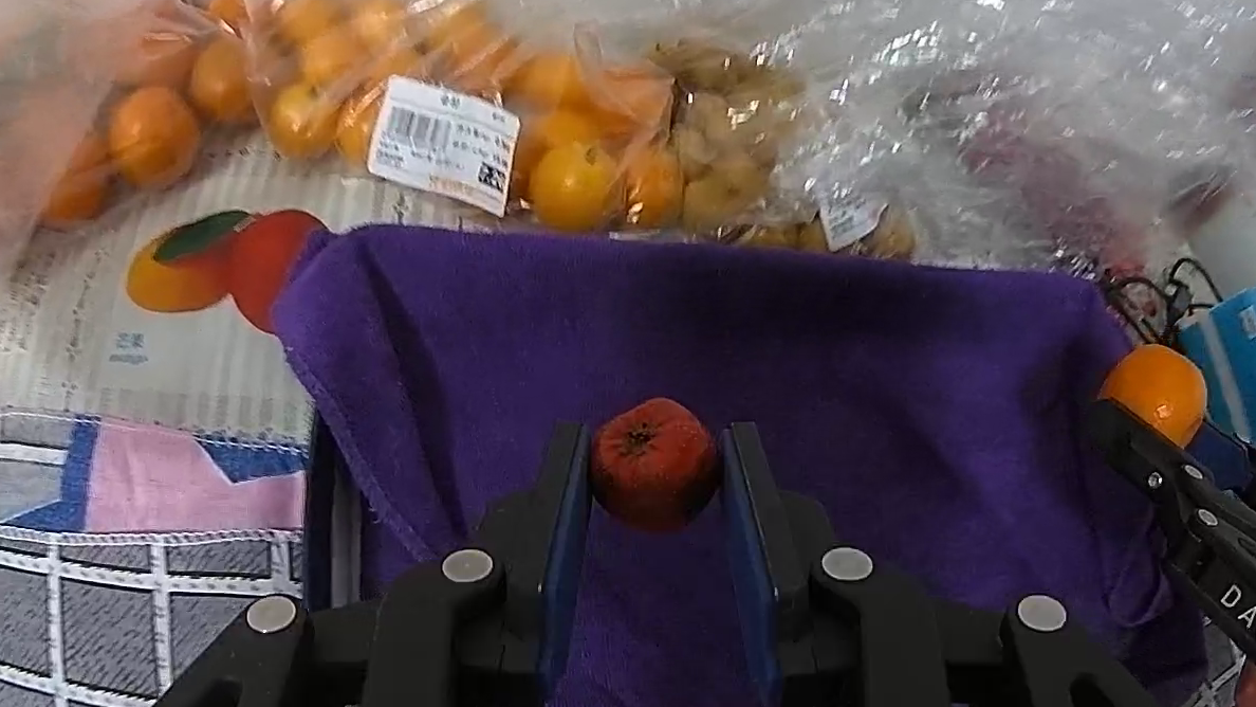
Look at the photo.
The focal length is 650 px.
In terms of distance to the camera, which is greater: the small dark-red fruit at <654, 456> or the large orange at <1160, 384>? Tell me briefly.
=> Farther: the large orange
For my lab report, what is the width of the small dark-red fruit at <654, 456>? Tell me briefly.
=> The small dark-red fruit at <654, 456>: about 23 millimeters.
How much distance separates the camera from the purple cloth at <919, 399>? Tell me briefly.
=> Maybe 237 millimeters.
